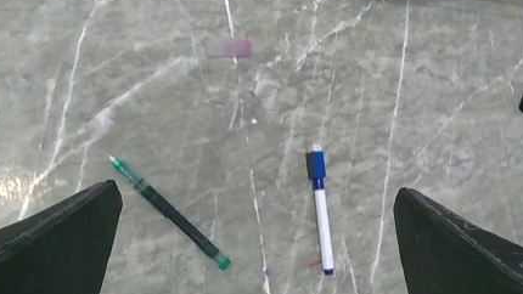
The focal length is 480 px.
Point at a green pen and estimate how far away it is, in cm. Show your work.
Position in the image: (138, 182)
Edges: (108, 155), (227, 266)
Apparent span = sqrt((227 - 108)**2 + (266 - 155)**2) = 163 px
Actual span ~ 12.1 cm
Depth = focal length * actual span / apparent span = 480 * 12.1 / 163 = 35.6 cm
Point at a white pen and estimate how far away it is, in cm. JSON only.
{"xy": [316, 164], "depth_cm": 40.8}
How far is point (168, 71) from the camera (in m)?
0.385
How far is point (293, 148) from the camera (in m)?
0.415
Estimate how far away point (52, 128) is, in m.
0.340
